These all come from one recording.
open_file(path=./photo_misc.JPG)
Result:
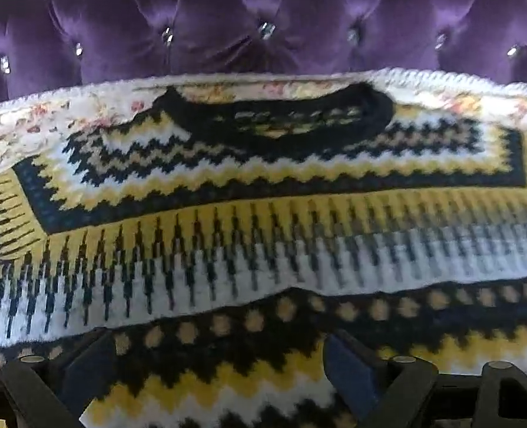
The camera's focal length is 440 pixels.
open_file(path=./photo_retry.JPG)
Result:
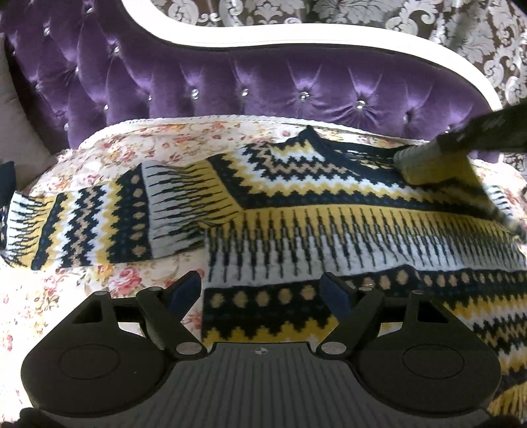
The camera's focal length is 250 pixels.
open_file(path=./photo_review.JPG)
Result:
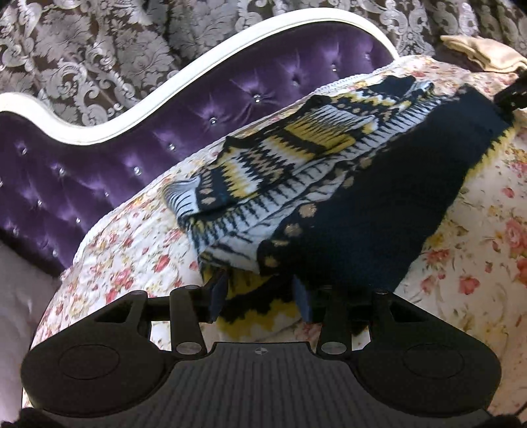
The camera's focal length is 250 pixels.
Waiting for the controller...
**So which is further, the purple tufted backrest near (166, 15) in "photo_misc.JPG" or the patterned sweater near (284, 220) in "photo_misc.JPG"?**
purple tufted backrest

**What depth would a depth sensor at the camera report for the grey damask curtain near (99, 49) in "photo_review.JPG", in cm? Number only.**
35.5

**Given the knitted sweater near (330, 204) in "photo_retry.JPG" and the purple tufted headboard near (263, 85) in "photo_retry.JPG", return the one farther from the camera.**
purple tufted headboard

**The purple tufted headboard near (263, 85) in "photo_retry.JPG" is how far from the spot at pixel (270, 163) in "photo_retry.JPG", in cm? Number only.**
16.8

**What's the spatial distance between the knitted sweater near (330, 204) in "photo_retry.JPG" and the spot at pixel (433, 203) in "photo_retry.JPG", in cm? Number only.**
14.1

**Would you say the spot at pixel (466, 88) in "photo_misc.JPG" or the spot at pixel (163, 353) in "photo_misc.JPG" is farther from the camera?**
spot at pixel (466, 88) in "photo_misc.JPG"

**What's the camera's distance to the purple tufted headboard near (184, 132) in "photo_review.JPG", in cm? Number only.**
43.8

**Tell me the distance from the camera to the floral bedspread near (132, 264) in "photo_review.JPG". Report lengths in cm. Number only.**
27.8

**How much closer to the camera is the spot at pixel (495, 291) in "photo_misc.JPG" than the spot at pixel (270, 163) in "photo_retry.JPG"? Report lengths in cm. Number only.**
5.9

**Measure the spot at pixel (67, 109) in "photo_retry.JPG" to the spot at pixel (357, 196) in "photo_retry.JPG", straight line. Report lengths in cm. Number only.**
53.7

